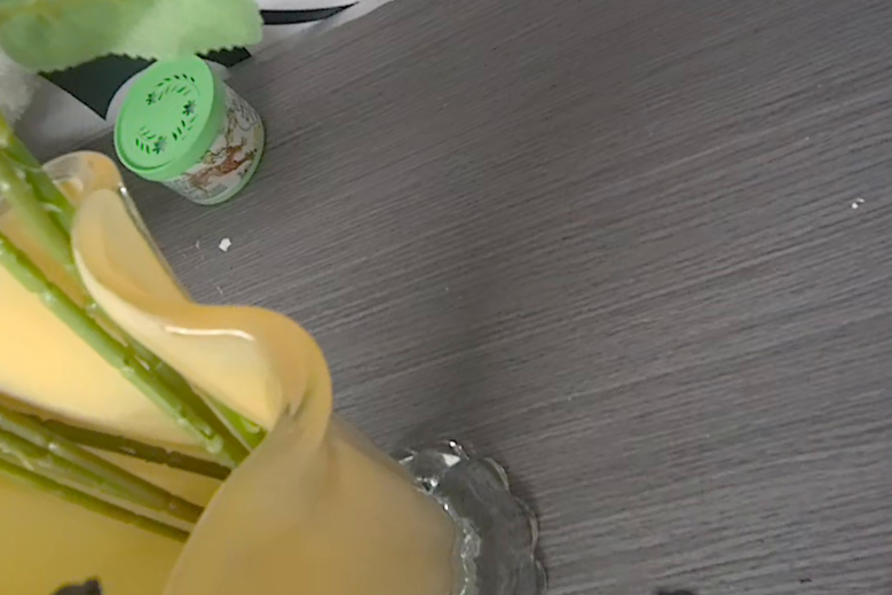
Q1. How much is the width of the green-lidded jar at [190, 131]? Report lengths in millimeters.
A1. 84 mm

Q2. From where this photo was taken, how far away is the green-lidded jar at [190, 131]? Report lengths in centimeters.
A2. 40.8 cm

